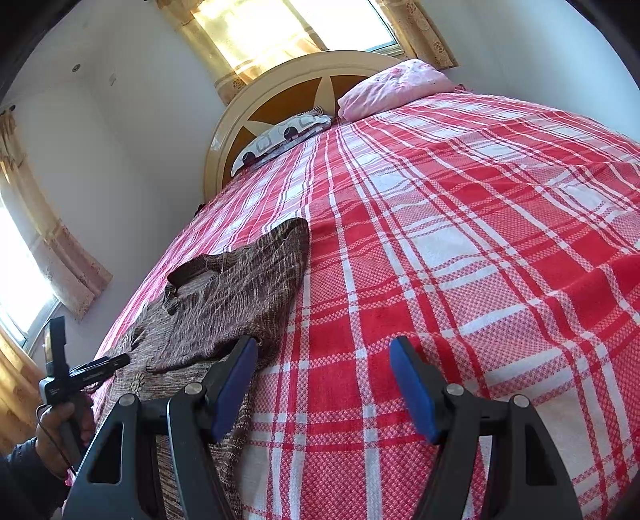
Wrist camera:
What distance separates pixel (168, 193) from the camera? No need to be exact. 179 centimetres
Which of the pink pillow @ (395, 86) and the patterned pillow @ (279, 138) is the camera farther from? The patterned pillow
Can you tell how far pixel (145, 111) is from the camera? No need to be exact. 129 centimetres
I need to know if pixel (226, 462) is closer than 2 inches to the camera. No
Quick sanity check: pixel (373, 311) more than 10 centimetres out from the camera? Yes
